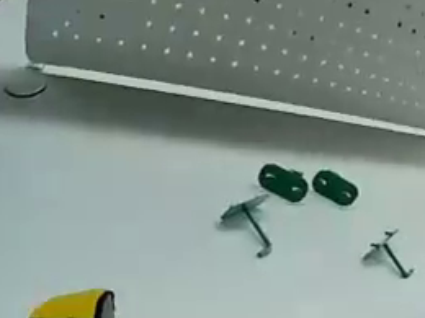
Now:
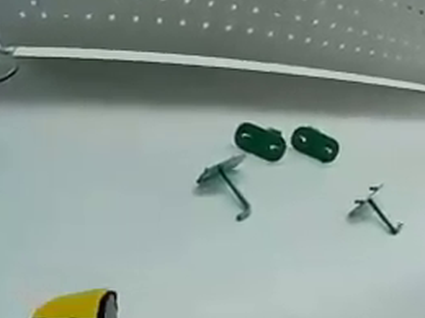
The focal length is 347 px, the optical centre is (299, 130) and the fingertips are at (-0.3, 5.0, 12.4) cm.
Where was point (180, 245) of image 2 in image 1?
[200, 277]
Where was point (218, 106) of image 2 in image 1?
[243, 145]
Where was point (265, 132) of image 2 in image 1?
[288, 174]
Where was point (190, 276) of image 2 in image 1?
[208, 307]
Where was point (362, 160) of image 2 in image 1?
[378, 205]
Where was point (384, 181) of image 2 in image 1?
[399, 227]
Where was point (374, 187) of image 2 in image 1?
[389, 232]
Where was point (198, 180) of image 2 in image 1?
[222, 216]
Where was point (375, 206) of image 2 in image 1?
[389, 250]
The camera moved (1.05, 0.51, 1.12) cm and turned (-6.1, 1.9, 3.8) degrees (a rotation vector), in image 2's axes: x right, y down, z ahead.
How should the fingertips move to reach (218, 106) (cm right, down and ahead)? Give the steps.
Same point in image 1: (243, 145)
Lens distortion: too large to triangulate
Depth by eye ≈ 33.4 cm
Right of the camera = (x − centre x) × depth / focal length = (218 − 299) × 33.4 / 347 = -7.8 cm
Down from the camera = (y − centre y) × depth / focal length = (106 − 130) × 33.4 / 347 = -2.3 cm
From the fingertips = (right, down, depth) − fingertips = (-7.8, -2.3, 33.4) − (-0.3, 5.0, 12.4) = (-7.5, -7.3, 21.0) cm
Is that point where the fingertips would close? no
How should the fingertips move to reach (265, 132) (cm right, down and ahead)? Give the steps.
Same point in image 1: (288, 174)
Lens distortion: small
With the camera's turn undone = (288, 174) rotated by (6.1, -1.9, -3.8) degrees = (278, 138)
Parallax in x = 278 − 265 = 13 px
Pixels from centre = 278 − 299 = -21 px
Depth = (focal length × move right − pixels from centre × move ahead) / parallax = (347 × 1.05 − (-21) × 1.12) / 13 = (364.35 − (-23.52)) / 13 = 387.87 / 13 = 29.8 cm
Right of the camera = (x − centre x) × depth / focal length = (265 − 299) × 29.8 / 347 = -2.9 cm
Down from the camera = (y − centre y) × depth / focal length = (132 − 130) × 29.8 / 347 = 0.2 cm
From the fingertips = (right, down, depth) − fingertips = (-2.9, 0.2, 29.8) − (-0.3, 5.0, 12.4) = (-2.6, -4.8, 17.4) cm
Is that point where the fingertips would close? no
